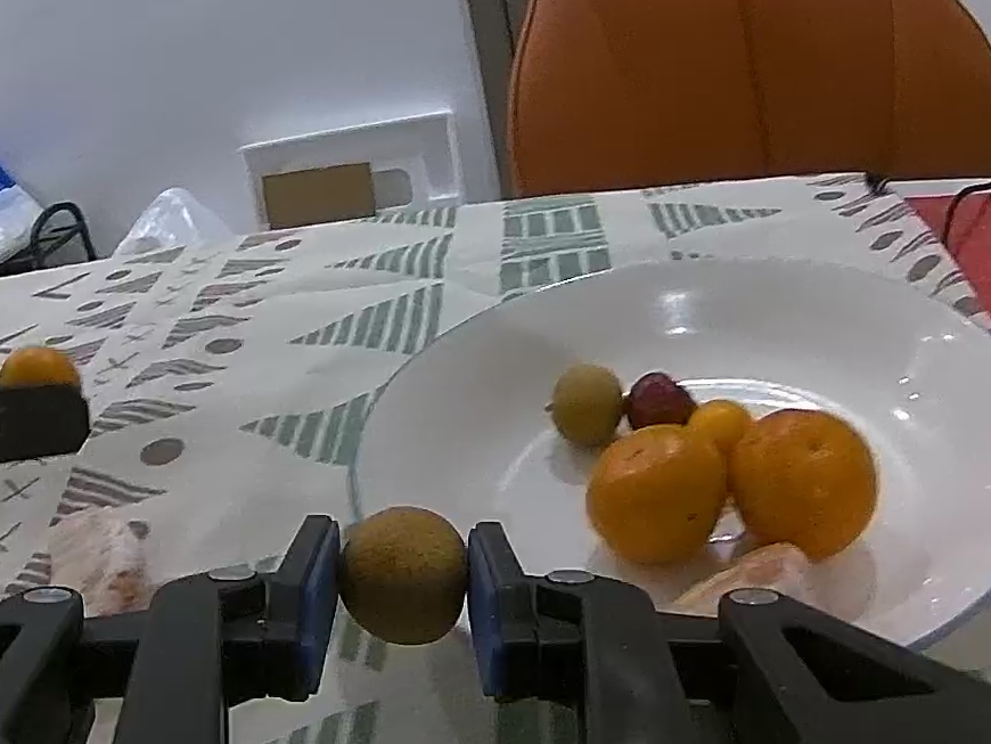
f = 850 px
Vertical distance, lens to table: 6.9 inches
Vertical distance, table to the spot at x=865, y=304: 1.2 inches
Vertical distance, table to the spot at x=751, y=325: 0.8 inches
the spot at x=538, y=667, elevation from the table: 3.8 inches
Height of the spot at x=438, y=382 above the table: 1.2 inches
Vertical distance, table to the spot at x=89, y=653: 4.5 inches
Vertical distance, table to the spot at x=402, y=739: 0.0 inches
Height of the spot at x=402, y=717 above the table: 0.0 inches
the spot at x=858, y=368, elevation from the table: 0.7 inches
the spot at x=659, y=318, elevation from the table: 0.9 inches
